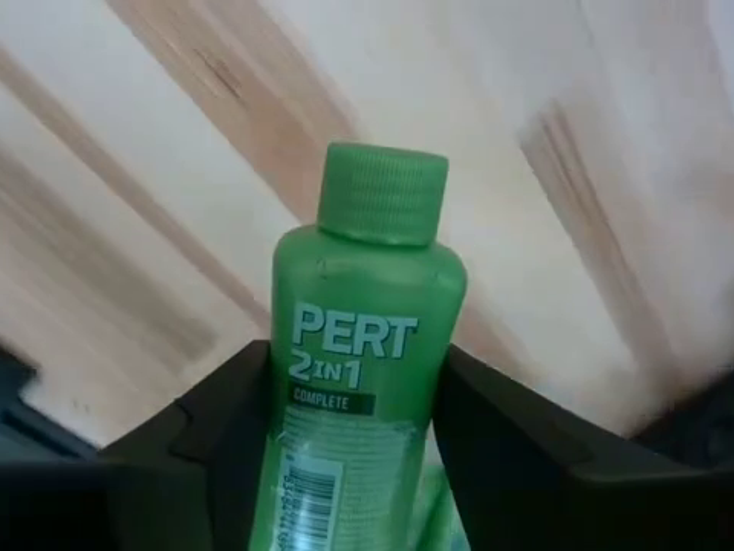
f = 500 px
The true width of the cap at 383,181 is 2.1 cm.
